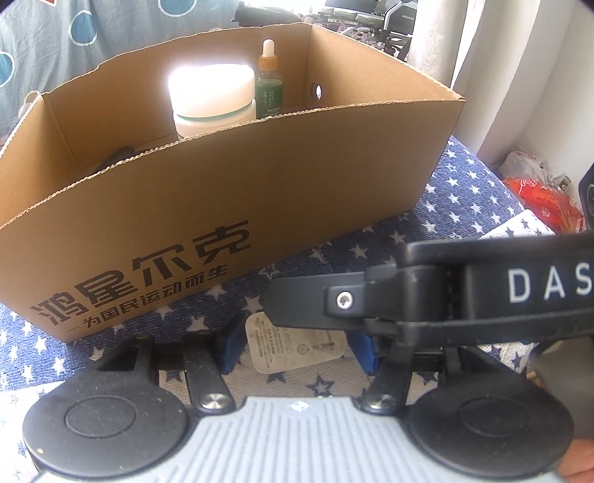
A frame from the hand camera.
<question>Which is the more distant of the green dropper bottle @ (x=269, y=87) and the white jar @ (x=213, y=98)?</question>
<answer>Of the green dropper bottle @ (x=269, y=87) and the white jar @ (x=213, y=98), the camera is farther from the green dropper bottle.</answer>
<question>Checking: how far is the cardboard box @ (x=221, y=208) from my camera right now?</question>
<answer>The depth of the cardboard box @ (x=221, y=208) is 13.1 centimetres.</answer>
<question>Could you estimate how far point (x=401, y=65) is from the camera?</question>
<answer>Point (x=401, y=65) has a depth from the camera of 18.8 centimetres.</answer>
<question>Where along the depth axis is point (x=288, y=79), counting from the camera?</question>
<answer>Point (x=288, y=79) lies at roughly 30.4 centimetres from the camera.</answer>
<question>Estimate the true distance between the cardboard box @ (x=221, y=208) and the green dropper bottle @ (x=269, y=87).</question>
<answer>The cardboard box @ (x=221, y=208) and the green dropper bottle @ (x=269, y=87) are 20.7 centimetres apart.</answer>
<question>How far away from the viewer does point (x=398, y=141) sit?</question>
<answer>Point (x=398, y=141) has a depth from the camera of 15.3 centimetres.</answer>
<question>Which object has the greater depth, point (x=369, y=124) or point (x=137, y=328)?</question>
<answer>As for point (x=369, y=124) and point (x=137, y=328), the farther away is point (x=137, y=328).</answer>
<question>Report the depth value at point (x=330, y=14).</question>
<answer>The photo places point (x=330, y=14) at a depth of 111.8 centimetres.</answer>
